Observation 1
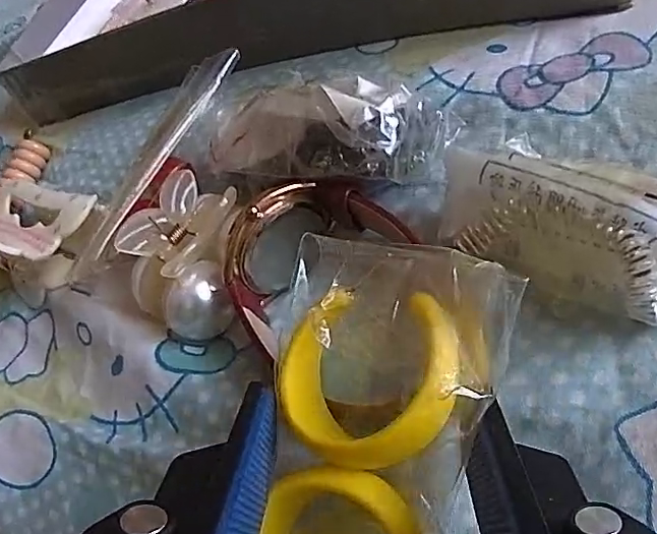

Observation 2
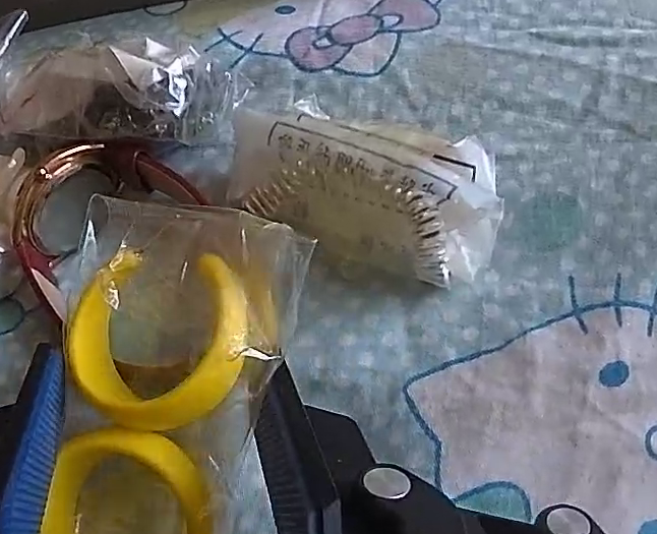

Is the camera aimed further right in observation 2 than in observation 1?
Yes.
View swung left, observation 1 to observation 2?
No.
